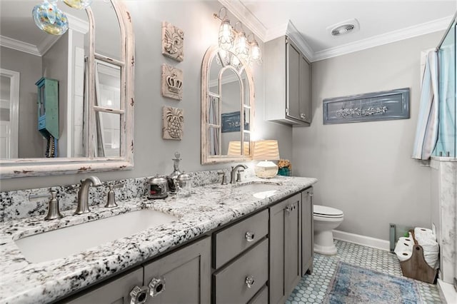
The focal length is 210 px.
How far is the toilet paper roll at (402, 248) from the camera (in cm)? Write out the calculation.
Edge pixels: (394, 247), (412, 247)
True size ≈ 17.1 cm
Apparent size = 412 - 394 = 18 px
Depth = focal length · true size / apparent size = 210 · 17.1 / 18 = 199.5 cm
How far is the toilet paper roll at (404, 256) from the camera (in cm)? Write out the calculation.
Edge pixels: (395, 254), (412, 253)
True size ≈ 15.1 cm
Apparent size = √((412 - 395)² + (254 - 253)²) = 17 px
Depth = focal length · true size / apparent size = 210 · 15.1 / 17 = 186.5 cm
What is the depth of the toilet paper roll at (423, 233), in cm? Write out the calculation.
Edge pixels: (414, 233), (435, 235)
True size ≈ 20.4 cm
Apparent size = √((435 - 414)² + (235 - 233)²) = 21 px
Depth = focal length · true size / apparent size = 210 · 20.4 / 21 = 204.0 cm
